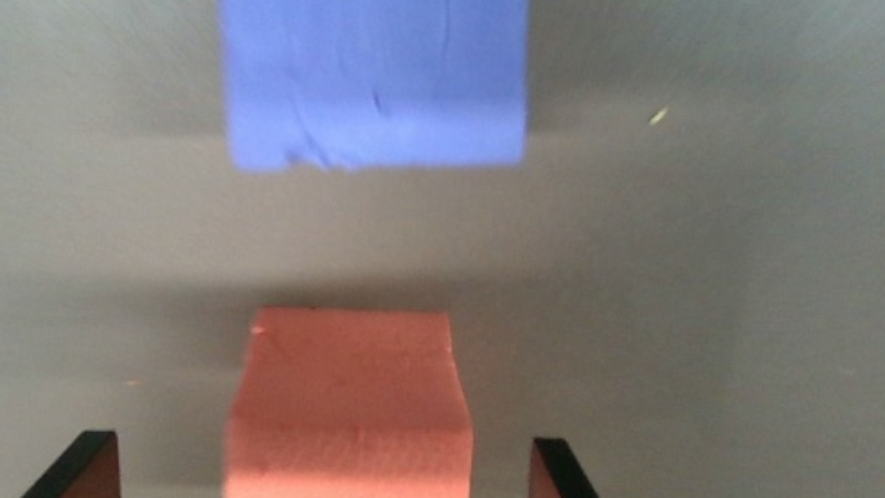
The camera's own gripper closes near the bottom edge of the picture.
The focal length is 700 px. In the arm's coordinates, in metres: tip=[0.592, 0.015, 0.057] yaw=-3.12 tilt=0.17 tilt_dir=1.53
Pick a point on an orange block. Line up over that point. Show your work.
Orange block: pixel (349, 425)
Spot straight below the gripper: (325, 476)
Error right in the image ≈ 0.006 m
Error up in the image ≈ 0.011 m
Image right, in the arm's axes = (cos(yaw), sin(yaw)) = (cos(-3.12), sin(-3.12)) = (-1.000, -0.022)
Image up, in the arm's axes = (-sin(yaw), cos(yaw)) = (0.022, -1.000)
Move = error right · image right + error up · image up = 0.006 · (-1.000, -0.022) + 0.011 · (0.022, -1.000) = (-0.006, -0.011) m
Target = tip + move = (0.592, 0.015) + (-0.006, -0.011) = (0.586, 0.004) m
Distance to move = √((-0.006)² + (-0.011)²) = 0.013 m
Lined up before the move (within 0.02 m)? 0.013 < 0.02, so yes
